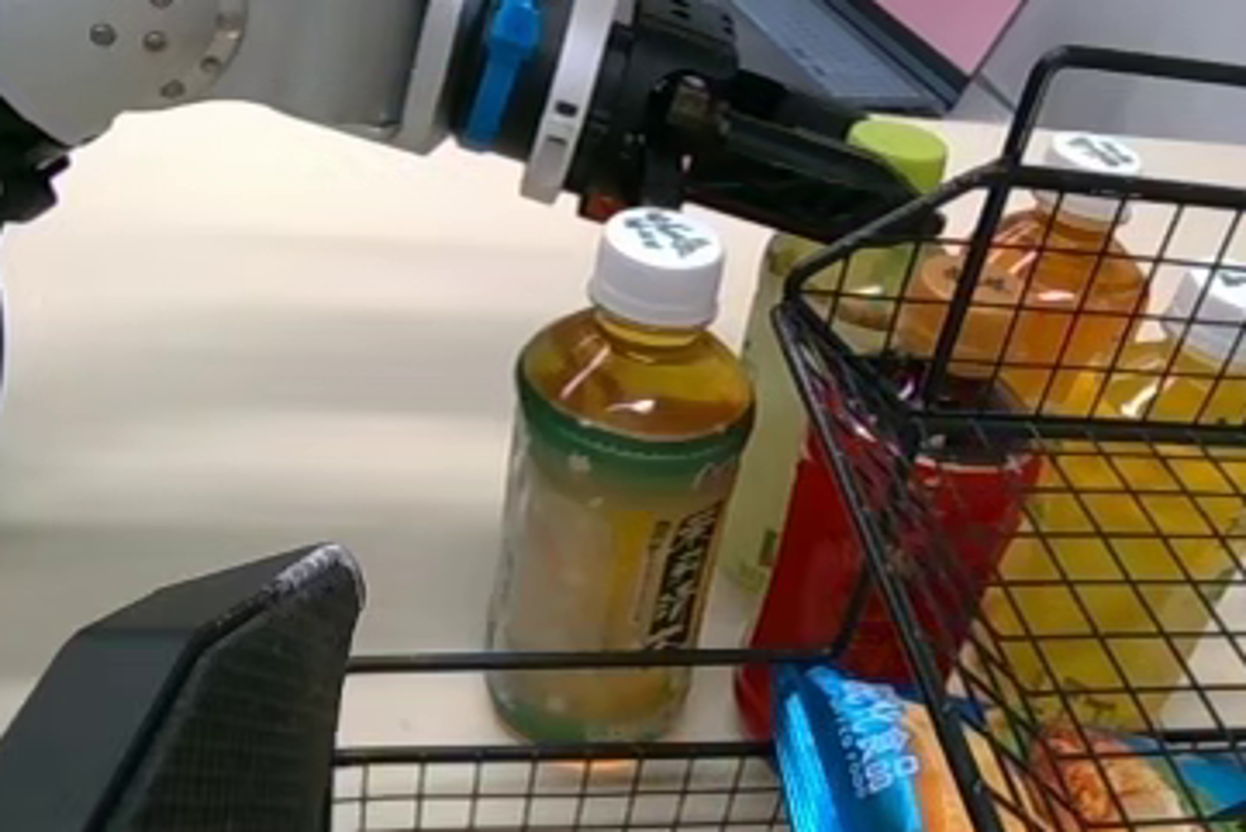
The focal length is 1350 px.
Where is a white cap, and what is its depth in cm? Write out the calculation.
Location: (657, 274)
Edges: (598, 253), (718, 283)
Size in the image = √((718 − 598)² + (283 − 253)²) = 124 px
True size ≈ 2.8 cm
Distance = focal length × true size / size in the image = 1350 × 2.8 / 124 = 30.5 cm
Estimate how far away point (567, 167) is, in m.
0.349
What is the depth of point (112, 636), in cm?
7.5
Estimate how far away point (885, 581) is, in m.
0.186
